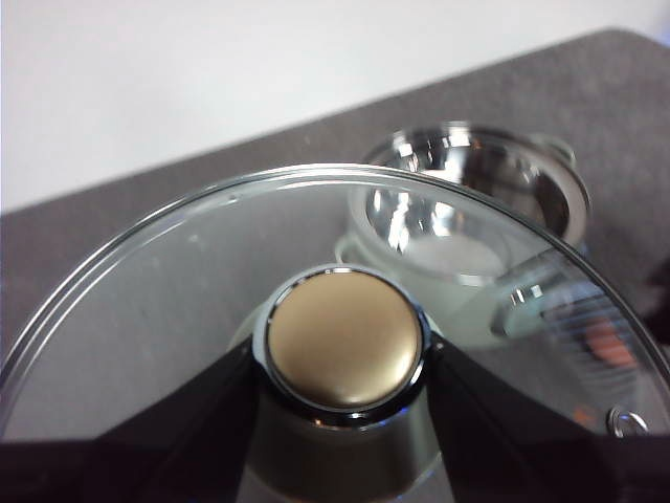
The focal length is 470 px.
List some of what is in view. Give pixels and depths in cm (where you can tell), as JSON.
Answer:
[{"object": "open pot", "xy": [471, 210], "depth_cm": 21.0}, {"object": "lid", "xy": [188, 304]}]

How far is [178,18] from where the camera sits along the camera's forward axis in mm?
625

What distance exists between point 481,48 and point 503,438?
937 mm

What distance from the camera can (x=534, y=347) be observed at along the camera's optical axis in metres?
0.49

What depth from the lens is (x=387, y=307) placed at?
4.48 inches

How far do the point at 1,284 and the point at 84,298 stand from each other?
56.3 centimetres

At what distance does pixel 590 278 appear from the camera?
180 millimetres

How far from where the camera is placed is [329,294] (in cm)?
11.6

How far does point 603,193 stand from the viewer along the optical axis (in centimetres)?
66.6

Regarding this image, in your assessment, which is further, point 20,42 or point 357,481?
point 20,42

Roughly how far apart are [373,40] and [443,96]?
0.17 meters

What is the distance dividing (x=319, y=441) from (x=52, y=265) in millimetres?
650

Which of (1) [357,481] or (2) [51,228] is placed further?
(2) [51,228]

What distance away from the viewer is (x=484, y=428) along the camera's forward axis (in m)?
0.09

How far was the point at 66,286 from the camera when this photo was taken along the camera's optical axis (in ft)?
0.56

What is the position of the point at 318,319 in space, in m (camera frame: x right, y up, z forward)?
(-0.006, -0.016, 0.112)

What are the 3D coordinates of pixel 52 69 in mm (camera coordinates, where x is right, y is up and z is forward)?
(-365, 230, 600)

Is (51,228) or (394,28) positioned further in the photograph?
(394,28)
